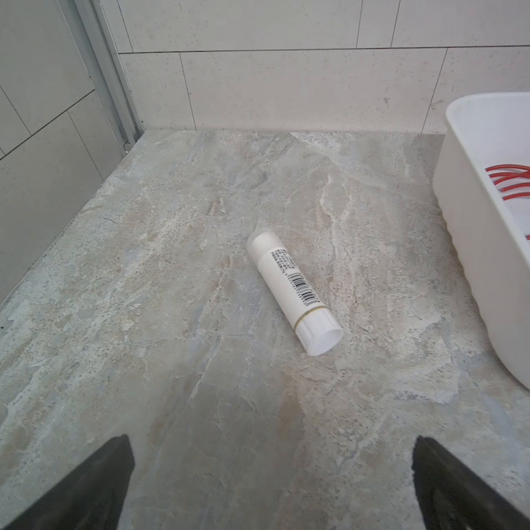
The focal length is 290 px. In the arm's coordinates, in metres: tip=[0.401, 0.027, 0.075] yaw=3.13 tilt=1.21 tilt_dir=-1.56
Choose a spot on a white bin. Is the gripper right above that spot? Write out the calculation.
White bin: at (525, 321)
Going straight down, the gripper lands at: (274, 494)
Error right in the image: about 0.124 m
Error up in the image: about 0.055 m
Image right, in the arm's axes = (cos(yaw), sin(yaw)) = (cos(3.13), sin(3.13)) = (-1.000, 0.012)
Image up, in the arm's axes = (-sin(yaw), cos(yaw)) = (-0.012, -1.000)
Move = error right * image right + error up * image up = 0.124 * (-1.000, 0.012) + 0.055 * (-0.012, -1.000) = (-0.125, -0.054) m
New position = tip + move = (0.401, 0.027) + (-0.125, -0.054) = (0.276, -0.027) m
Distance to move = sqrt((-0.125)^2 + (-0.054)^2) = 0.136 m
Lined up (within 0.02 m)? 0.136 >= 0.02, so no
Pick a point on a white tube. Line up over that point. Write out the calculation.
White tube: at (293, 294)
Going straight down, the gripper lands at: (274, 494)
Error right in the image: about 0.015 m
Error up in the image: about 0.093 m
Image right, in the arm's axes = (cos(yaw), sin(yaw)) = (cos(3.13), sin(3.13)) = (-1.000, 0.012)
Image up, in the arm's axes = (-sin(yaw), cos(yaw)) = (-0.012, -1.000)
Move = error right * image right + error up * image up = 0.015 * (-1.000, 0.012) + 0.093 * (-0.012, -1.000) = (-0.016, -0.093) m
New position = tip + move = (0.401, 0.027) + (-0.016, -0.093) = (0.385, -0.066) m
Distance to move = sqrt((-0.016)^2 + (-0.093)^2) = 0.094 m
Lined up before moving (within 0.02 m)? 0.094 >= 0.02, so no
